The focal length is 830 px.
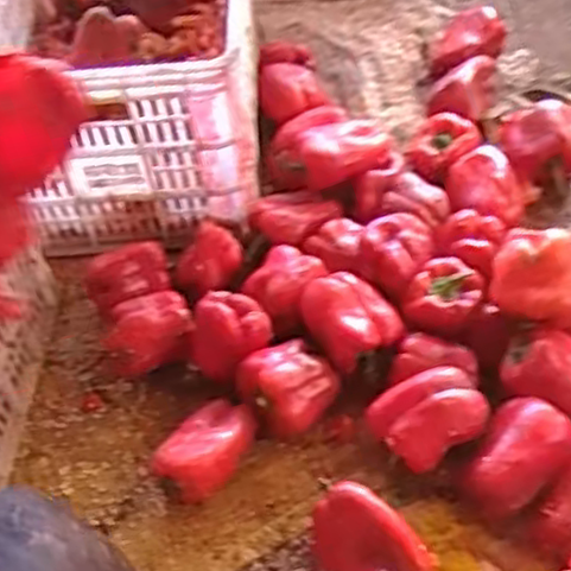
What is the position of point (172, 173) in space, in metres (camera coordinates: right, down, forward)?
(-0.137, -0.132, 1.016)

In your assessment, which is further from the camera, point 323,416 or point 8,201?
point 323,416

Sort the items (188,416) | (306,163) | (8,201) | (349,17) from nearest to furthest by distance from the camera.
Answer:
(8,201), (188,416), (306,163), (349,17)

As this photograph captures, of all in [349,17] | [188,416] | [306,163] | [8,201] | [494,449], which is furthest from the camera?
[349,17]

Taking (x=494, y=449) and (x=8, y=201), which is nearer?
(x=8, y=201)

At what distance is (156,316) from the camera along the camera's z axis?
3.190ft

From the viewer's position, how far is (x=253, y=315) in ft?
3.078

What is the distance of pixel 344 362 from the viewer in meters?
0.946

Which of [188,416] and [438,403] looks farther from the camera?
[188,416]

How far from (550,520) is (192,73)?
1.958ft

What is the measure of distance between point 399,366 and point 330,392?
0.275ft

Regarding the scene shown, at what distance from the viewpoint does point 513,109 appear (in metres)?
1.204

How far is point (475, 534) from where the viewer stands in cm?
85.0

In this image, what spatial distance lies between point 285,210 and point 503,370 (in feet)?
1.160

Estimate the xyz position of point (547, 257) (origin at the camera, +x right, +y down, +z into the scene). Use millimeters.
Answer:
(277, -28, 886)

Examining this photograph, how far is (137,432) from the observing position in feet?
3.100

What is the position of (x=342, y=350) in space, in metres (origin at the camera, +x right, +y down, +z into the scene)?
(0.064, 0.075, 0.934)

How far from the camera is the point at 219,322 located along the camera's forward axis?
937 mm

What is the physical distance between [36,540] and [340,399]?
63.7cm

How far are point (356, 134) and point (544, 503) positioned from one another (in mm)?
532

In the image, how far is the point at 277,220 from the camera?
1.079 metres

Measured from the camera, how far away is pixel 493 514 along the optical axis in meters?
0.822

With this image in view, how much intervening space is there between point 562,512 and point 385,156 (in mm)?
510
